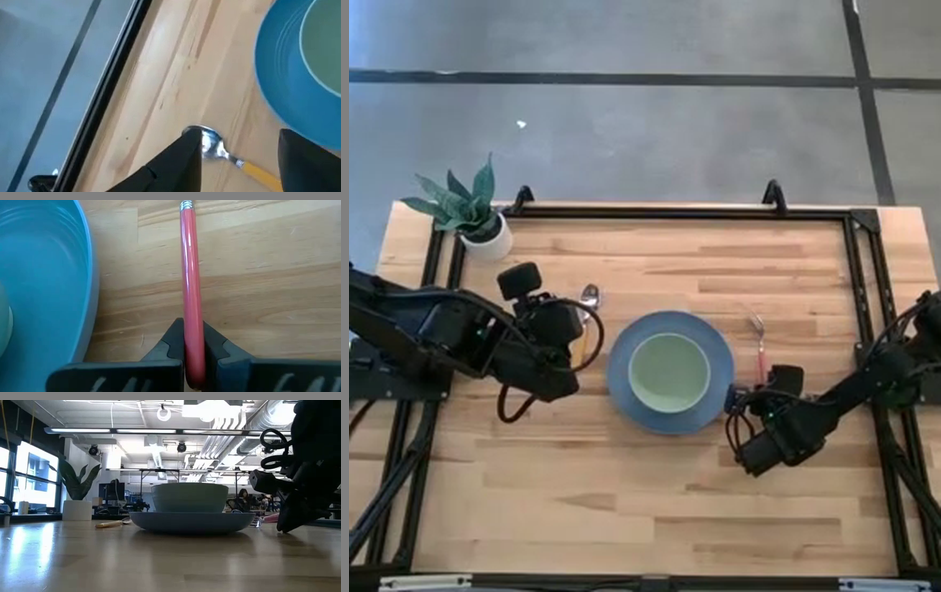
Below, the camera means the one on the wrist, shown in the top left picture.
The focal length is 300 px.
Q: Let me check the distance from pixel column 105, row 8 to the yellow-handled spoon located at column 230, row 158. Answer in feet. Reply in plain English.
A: Somewhere around 6.3 feet.
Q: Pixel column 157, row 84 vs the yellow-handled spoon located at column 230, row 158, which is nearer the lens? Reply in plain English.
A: It looks like the yellow-handled spoon located at column 230, row 158 is nearer.
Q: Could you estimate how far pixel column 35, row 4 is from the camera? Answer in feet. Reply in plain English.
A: 8.5 feet, roughly.
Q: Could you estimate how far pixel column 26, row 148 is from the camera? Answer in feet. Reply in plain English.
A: The depth is 7.0 feet.
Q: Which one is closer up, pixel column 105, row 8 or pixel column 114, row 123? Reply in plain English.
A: Looks like pixel column 114, row 123.
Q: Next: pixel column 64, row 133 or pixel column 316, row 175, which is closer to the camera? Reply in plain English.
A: Pixel column 316, row 175, it seems.
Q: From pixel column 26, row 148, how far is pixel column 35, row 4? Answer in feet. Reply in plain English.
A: Straight line: 3.9 feet.
